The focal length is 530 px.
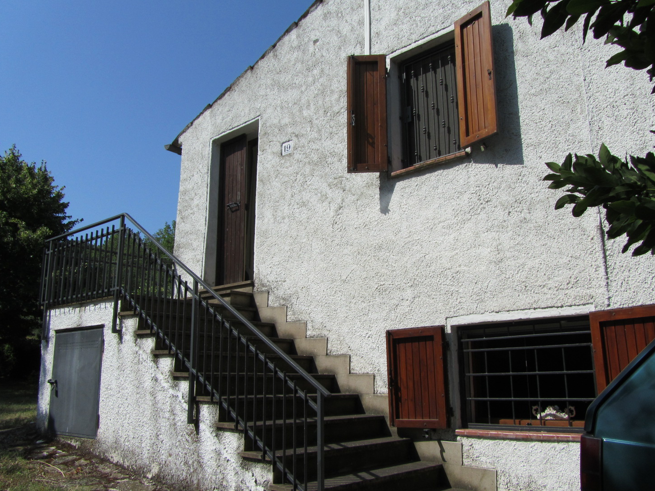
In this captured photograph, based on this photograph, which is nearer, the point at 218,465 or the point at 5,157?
the point at 218,465

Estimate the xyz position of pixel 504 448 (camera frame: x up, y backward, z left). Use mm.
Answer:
(-1640, -4305, -1425)

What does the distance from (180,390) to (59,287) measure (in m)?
2.96

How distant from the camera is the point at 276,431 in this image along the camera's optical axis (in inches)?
167

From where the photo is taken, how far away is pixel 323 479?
3.47 m

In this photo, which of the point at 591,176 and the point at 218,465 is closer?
the point at 591,176

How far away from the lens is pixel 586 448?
189cm

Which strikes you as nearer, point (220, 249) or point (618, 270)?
point (618, 270)

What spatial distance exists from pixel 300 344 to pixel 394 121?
8.80ft

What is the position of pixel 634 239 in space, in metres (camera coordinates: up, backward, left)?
(0.02, -1.94, -1.11)

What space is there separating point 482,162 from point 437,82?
1.23 metres

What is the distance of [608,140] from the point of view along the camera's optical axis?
4337 mm

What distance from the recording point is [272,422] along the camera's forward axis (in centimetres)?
419

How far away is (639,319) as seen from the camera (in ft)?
12.7

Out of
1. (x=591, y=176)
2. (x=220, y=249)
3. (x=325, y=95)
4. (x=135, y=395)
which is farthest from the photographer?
(x=220, y=249)

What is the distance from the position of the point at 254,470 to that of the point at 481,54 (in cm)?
414

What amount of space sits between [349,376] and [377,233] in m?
1.50

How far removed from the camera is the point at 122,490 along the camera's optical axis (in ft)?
15.3

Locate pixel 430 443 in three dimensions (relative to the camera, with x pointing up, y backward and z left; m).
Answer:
(-1.75, -4.70, -0.91)

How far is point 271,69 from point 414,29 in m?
2.34

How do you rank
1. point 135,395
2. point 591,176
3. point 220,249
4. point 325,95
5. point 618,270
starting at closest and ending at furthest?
point 591,176 → point 618,270 → point 135,395 → point 325,95 → point 220,249

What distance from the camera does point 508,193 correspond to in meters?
4.76

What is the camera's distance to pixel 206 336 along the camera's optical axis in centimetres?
462
